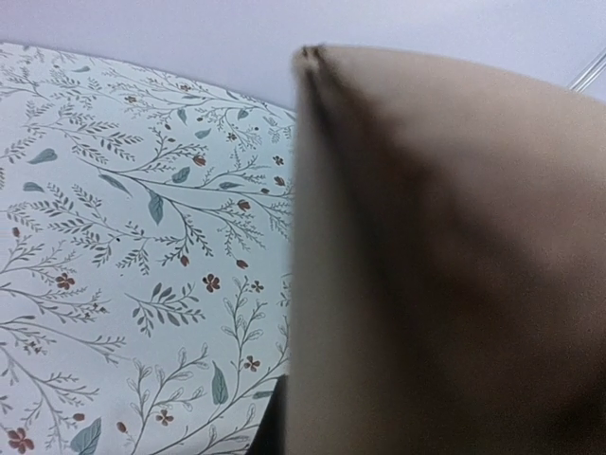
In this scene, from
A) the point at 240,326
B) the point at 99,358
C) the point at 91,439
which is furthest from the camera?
the point at 240,326

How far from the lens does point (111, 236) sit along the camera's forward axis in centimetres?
24.6

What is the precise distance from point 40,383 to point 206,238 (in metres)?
0.198

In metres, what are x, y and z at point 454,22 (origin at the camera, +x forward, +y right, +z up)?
(0.432, 0.260, 0.339)

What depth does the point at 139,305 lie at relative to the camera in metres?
0.229

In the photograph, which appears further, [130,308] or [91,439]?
[130,308]

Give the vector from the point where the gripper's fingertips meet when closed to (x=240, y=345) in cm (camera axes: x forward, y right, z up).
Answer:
(16.5, -5.1, -5.1)

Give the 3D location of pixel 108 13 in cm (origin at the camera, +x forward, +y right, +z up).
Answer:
(31.4, -25.4, 27.7)

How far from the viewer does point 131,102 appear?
34.5 cm

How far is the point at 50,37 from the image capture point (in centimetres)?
30.6

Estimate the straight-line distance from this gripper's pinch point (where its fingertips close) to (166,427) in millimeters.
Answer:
164

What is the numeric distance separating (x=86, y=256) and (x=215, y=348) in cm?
13.1

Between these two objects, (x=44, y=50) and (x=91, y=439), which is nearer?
(x=91, y=439)

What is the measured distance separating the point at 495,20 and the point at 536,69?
0.208 meters

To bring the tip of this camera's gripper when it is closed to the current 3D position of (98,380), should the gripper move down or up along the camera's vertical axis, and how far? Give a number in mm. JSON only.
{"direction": "down", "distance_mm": 58}

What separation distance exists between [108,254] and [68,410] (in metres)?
0.130

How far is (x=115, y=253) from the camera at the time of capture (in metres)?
0.241

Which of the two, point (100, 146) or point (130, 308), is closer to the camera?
point (130, 308)

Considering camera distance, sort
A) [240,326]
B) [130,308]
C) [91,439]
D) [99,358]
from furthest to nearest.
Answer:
1. [240,326]
2. [130,308]
3. [99,358]
4. [91,439]

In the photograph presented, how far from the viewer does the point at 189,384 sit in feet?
0.707

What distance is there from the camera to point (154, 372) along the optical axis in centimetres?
20.7

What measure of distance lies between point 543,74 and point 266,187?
69.8cm

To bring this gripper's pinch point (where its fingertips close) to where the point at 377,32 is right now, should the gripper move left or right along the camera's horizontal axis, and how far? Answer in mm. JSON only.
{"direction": "right", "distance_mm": 121}

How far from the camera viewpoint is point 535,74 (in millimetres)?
548

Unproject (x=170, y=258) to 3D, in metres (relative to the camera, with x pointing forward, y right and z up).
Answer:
(0.269, -0.114, -0.031)

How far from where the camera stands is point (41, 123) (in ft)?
0.842

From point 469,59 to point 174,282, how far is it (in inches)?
23.97
